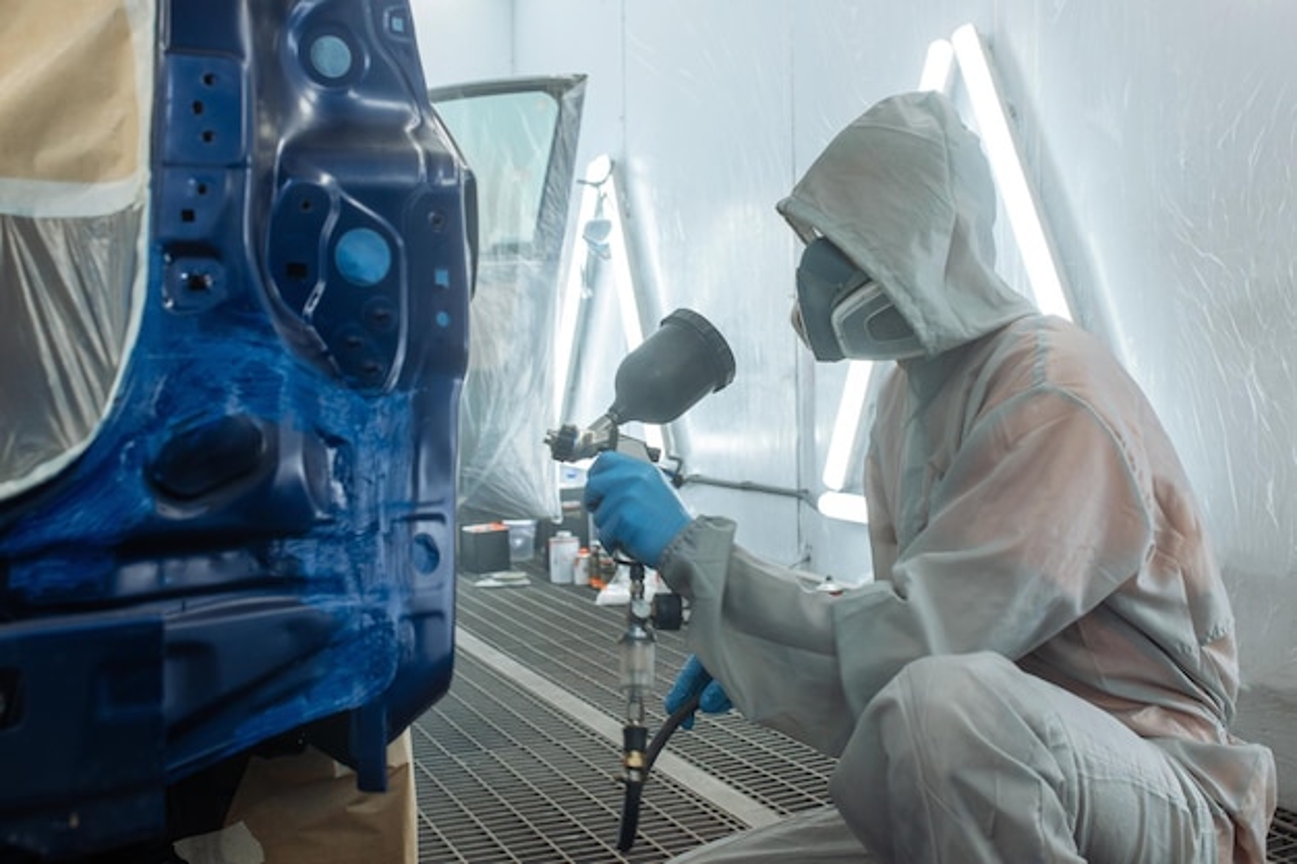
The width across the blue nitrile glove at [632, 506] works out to 0.08 meters.
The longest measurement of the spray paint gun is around 0.60 meters.
